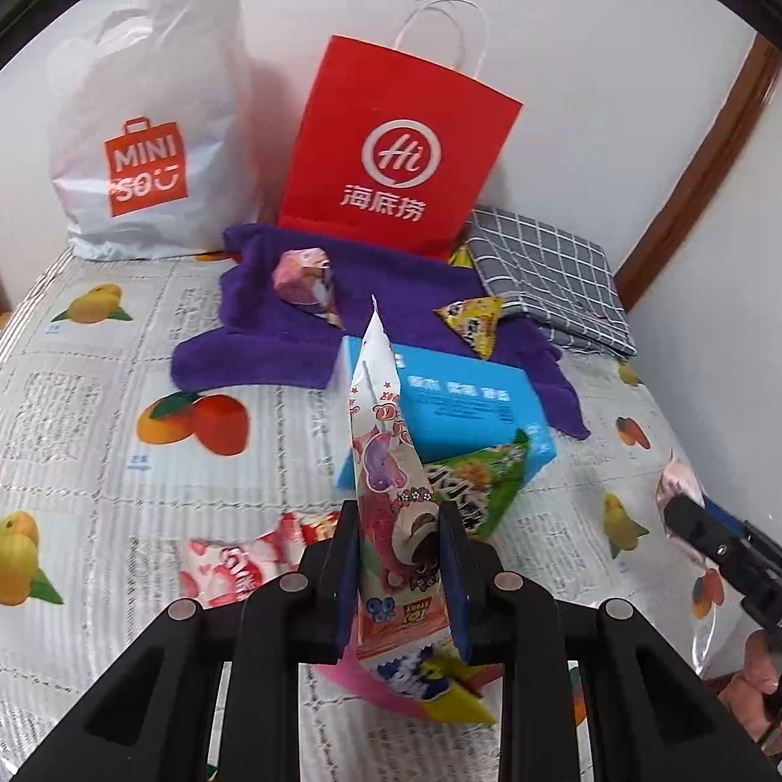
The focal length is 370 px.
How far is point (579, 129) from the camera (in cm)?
39.9
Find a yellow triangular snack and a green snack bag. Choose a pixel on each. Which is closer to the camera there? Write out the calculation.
Yellow triangular snack: at (473, 316), depth ≈ 37.4 cm
Green snack bag: at (480, 485), depth ≈ 20.1 cm
Comparison: 20.1 < 37.4
Closer to the camera: green snack bag
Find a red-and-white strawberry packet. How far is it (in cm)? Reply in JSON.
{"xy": [236, 556], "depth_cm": 17.1}
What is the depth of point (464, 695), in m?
0.134
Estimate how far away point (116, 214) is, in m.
0.252
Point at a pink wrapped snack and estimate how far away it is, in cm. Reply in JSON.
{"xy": [302, 278], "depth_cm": 28.7}
